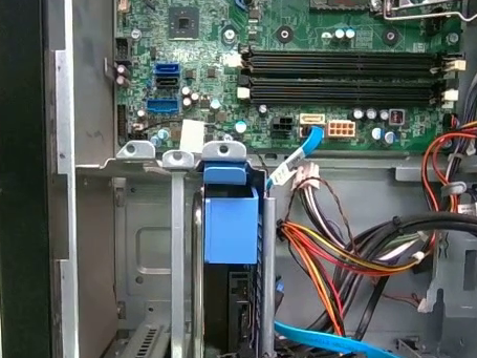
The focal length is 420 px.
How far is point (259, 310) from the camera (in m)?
0.179
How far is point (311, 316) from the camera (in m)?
0.325
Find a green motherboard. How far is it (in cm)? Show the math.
Pixel: (194, 24)
Edge pixels: (115, 60), (441, 60)
Size in the image = 441 − 115 = 326 px
Physical size ≈ 22.7 cm
Distance from the camera = focal length × physical size ÷ size in the image = 420 × 22.7 ÷ 326 = 29.2 cm
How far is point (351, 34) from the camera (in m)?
0.288
